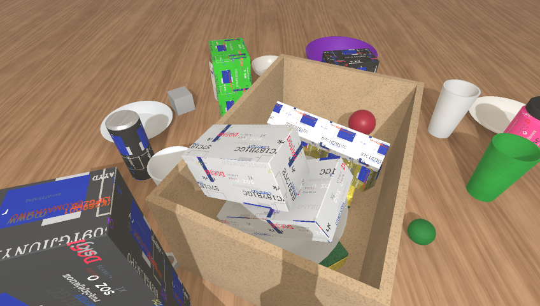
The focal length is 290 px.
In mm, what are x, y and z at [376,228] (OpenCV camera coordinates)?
(151, 107, 409)

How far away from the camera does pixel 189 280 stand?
42.0cm

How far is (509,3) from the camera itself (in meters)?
1.252

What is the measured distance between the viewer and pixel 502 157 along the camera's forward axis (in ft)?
1.457

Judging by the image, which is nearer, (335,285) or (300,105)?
(335,285)

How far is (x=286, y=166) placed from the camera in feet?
1.007

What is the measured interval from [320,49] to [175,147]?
571 millimetres

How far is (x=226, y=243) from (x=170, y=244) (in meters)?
0.126

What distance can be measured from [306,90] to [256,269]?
1.238 ft

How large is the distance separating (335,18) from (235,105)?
90.0 cm

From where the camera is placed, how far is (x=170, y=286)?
0.306 metres

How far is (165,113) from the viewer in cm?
68.6

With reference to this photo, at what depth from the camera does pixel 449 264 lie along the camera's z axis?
0.434 metres

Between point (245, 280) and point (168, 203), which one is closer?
point (168, 203)

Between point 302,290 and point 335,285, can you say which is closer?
point 335,285

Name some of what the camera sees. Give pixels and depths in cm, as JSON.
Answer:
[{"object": "ball", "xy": [362, 122], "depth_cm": 44.1}, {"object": "cup", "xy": [502, 166], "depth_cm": 45.1}, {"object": "box", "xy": [249, 164], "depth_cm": 29.3}]

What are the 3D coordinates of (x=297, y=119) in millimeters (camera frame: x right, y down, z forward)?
(45, -54, 467)

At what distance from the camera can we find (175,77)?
828mm
